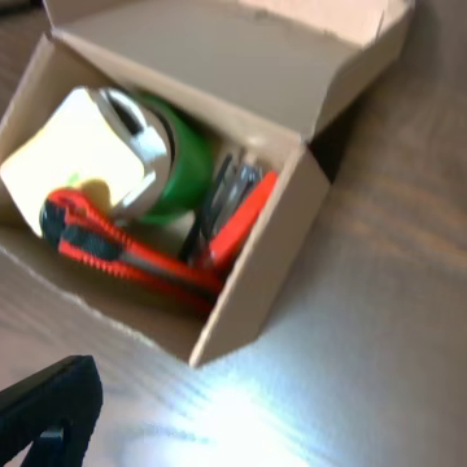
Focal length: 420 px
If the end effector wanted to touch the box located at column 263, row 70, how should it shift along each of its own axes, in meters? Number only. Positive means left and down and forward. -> (0.021, -0.054, 0.202)
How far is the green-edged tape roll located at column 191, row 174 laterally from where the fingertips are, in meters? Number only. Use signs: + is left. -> 0.076
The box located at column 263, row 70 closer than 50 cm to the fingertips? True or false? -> True.
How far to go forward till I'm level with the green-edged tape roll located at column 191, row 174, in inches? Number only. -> 8.6
